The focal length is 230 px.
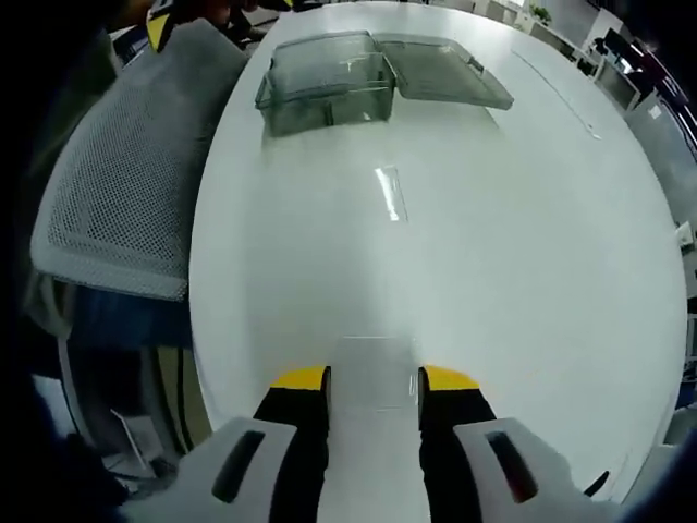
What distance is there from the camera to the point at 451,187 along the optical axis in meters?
0.163

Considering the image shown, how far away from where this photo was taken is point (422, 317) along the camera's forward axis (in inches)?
5.52

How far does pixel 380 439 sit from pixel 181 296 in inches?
7.43

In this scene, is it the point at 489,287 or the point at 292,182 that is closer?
the point at 489,287

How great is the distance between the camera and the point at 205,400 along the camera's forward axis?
0.124m

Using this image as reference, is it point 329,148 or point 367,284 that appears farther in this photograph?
point 329,148

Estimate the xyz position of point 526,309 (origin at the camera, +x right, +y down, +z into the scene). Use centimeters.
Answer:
(12.0, 3.4, 13.9)

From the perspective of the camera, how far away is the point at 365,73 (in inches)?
8.13

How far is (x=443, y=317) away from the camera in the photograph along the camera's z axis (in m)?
0.140

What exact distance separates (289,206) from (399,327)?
0.116 meters

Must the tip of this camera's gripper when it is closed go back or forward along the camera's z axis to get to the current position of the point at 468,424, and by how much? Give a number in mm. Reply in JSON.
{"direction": "back", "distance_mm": 74}

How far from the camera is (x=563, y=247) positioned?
0.151m

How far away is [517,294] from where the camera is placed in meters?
0.142

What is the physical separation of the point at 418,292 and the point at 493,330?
0.061 meters

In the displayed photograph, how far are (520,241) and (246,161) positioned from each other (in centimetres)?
24.4

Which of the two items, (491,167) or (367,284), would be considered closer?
(367,284)

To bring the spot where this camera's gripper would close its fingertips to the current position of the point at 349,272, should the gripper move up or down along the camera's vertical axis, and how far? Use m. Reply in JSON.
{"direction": "up", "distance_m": 0.050}

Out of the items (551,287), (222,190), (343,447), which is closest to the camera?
(343,447)

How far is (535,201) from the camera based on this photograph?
0.162m

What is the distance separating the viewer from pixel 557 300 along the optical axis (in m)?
0.140

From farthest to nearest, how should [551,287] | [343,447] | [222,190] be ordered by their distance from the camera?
[222,190] > [551,287] > [343,447]

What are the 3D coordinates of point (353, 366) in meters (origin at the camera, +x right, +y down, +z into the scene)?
(-0.008, 0.063, 0.133)

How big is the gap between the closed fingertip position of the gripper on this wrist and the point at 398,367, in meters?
0.013

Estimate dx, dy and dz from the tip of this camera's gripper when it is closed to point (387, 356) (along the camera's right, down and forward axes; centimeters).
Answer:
(0.2, 0.2, 0.7)

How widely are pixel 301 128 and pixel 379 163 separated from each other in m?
0.081

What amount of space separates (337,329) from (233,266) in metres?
0.090

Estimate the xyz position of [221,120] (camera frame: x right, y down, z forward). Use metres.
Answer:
(-0.175, -0.175, 0.196)
